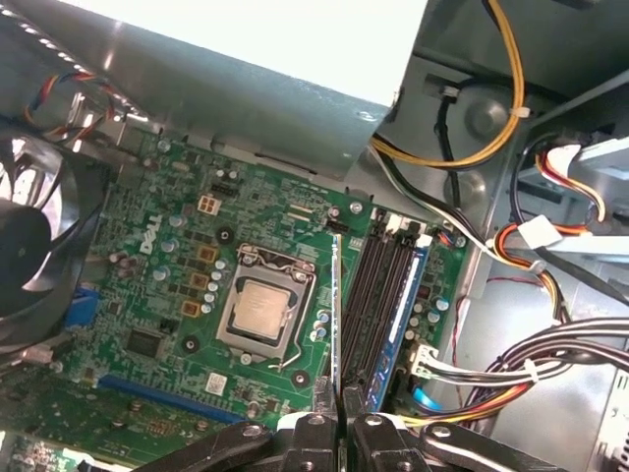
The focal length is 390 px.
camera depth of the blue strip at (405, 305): 9.1 inches
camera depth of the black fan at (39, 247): 6.6 inches
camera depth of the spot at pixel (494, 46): 9.0 inches
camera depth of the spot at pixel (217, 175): 9.6 inches
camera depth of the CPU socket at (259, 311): 9.9 inches
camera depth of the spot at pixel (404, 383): 9.4 inches
